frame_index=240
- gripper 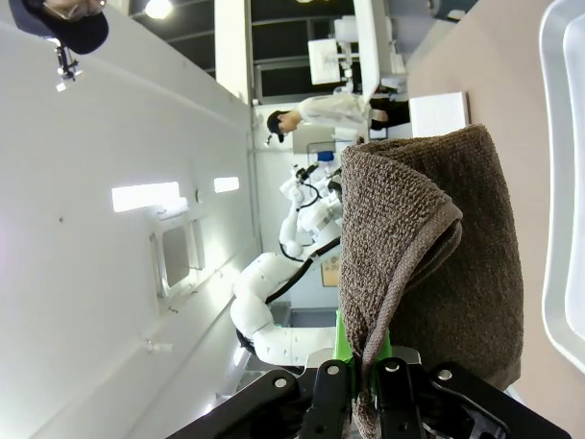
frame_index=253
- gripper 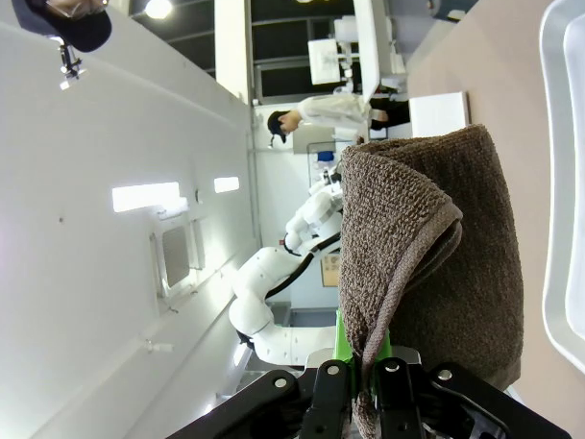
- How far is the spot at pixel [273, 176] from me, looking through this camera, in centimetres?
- 617.8 centimetres
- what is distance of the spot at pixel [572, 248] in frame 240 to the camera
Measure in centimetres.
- 28.5 centimetres
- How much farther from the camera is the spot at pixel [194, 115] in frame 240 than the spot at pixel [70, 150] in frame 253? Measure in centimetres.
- 199.1 centimetres
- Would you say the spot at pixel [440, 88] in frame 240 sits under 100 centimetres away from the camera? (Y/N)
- Y
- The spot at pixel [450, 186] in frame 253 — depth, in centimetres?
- 13.4 centimetres
